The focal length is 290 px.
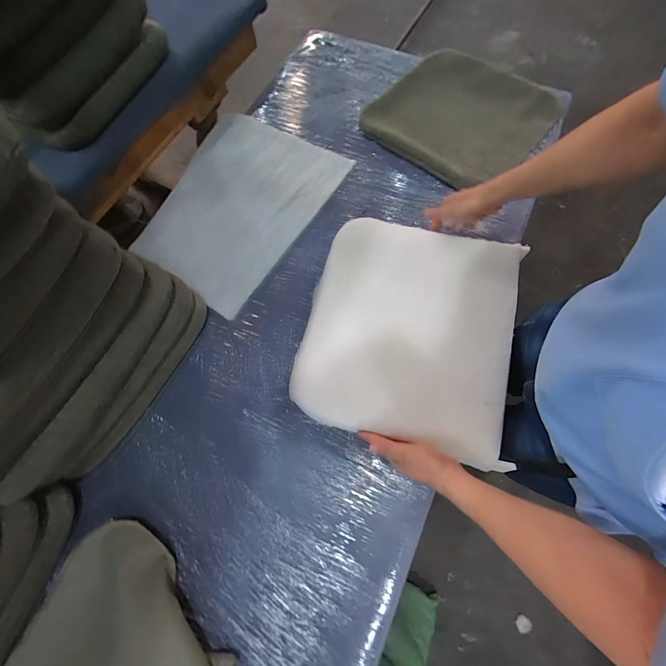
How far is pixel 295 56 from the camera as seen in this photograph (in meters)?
0.978

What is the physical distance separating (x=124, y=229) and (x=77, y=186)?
0.883 m

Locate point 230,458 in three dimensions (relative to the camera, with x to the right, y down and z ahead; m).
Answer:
(-0.208, 0.255, 0.593)

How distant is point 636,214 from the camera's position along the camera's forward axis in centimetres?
121.7

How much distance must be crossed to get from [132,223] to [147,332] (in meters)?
1.326

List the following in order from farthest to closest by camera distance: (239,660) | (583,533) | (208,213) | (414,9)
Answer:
(414,9) → (208,213) → (239,660) → (583,533)

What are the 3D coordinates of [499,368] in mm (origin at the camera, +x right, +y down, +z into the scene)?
(307, 66, 540)

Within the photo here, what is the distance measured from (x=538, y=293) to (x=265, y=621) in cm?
157.3

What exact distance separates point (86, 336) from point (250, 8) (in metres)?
1.149

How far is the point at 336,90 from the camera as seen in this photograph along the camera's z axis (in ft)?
3.093

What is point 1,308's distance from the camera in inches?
13.20

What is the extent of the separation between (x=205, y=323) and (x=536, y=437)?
69.7 centimetres

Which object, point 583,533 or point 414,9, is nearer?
point 583,533

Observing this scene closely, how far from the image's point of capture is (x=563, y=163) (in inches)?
16.20

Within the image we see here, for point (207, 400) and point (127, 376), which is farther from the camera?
point (207, 400)

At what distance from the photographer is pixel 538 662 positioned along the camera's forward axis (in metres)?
0.961

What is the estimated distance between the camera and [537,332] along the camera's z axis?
547 millimetres

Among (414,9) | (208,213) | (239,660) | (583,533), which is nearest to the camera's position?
(583,533)

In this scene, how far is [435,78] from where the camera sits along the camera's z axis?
837 mm

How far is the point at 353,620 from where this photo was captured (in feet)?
1.635

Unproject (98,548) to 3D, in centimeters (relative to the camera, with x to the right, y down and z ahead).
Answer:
(-40.7, 37.4, 50.8)

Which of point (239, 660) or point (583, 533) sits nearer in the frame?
point (583, 533)

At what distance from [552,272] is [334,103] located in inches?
46.77
